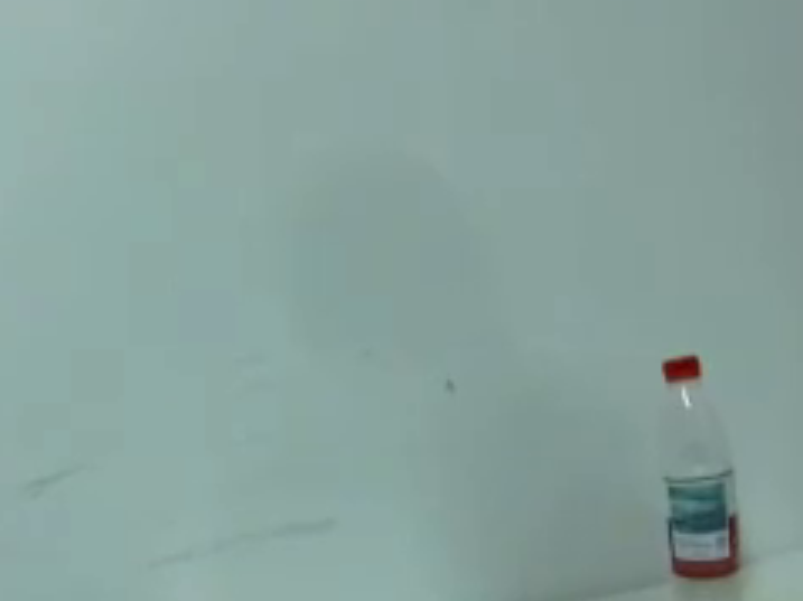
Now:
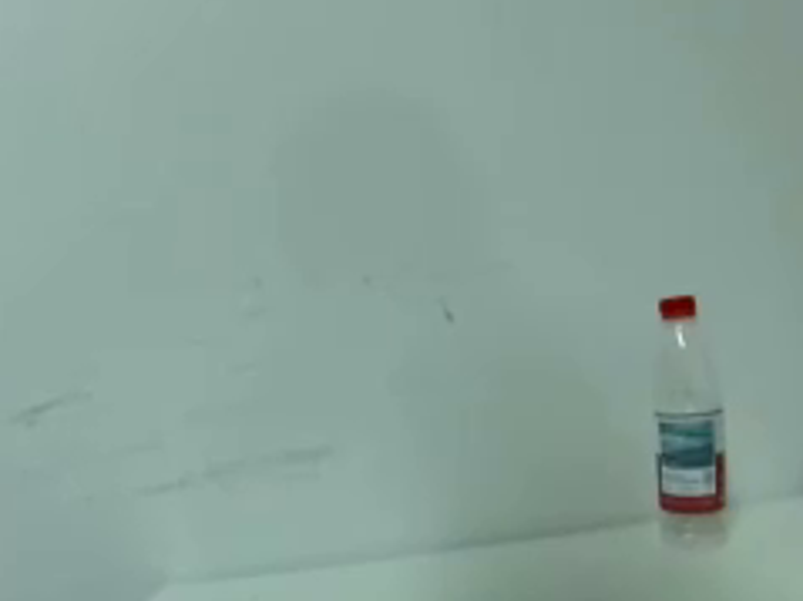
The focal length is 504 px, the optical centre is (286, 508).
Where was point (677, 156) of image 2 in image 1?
[673, 210]
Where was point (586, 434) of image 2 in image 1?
[595, 498]
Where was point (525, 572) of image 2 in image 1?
out of view
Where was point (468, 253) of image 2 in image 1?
[469, 321]
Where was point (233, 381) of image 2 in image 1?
[239, 454]
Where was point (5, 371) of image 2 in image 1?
[14, 442]
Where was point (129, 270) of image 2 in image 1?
[134, 345]
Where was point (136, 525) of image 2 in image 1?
[145, 597]
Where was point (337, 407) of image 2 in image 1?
[344, 479]
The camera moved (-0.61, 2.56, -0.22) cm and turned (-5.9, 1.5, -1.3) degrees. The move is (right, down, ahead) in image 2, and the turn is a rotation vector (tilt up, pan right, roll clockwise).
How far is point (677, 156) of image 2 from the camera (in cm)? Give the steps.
In image 1: (673, 210)
Lens distortion: too large to triangulate
Depth by eye ≈ 38.5 cm
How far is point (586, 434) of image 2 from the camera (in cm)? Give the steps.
In image 1: (595, 498)
Lens distortion: too large to triangulate
Depth by eye ≈ 49.4 cm
